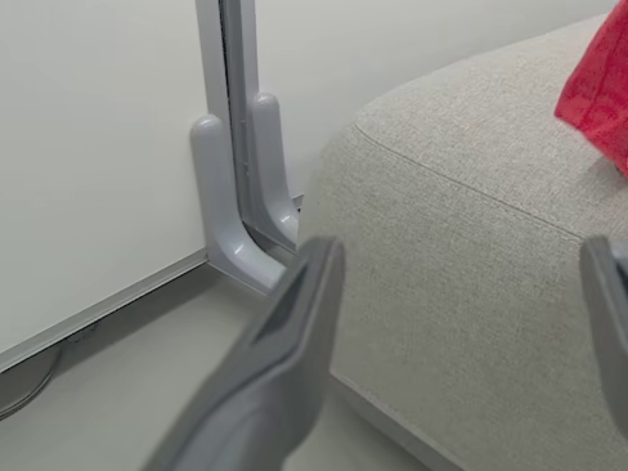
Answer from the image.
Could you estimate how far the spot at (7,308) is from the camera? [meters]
0.650 m.
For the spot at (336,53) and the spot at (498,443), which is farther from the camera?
The spot at (336,53).
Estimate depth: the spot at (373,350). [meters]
0.500 m.
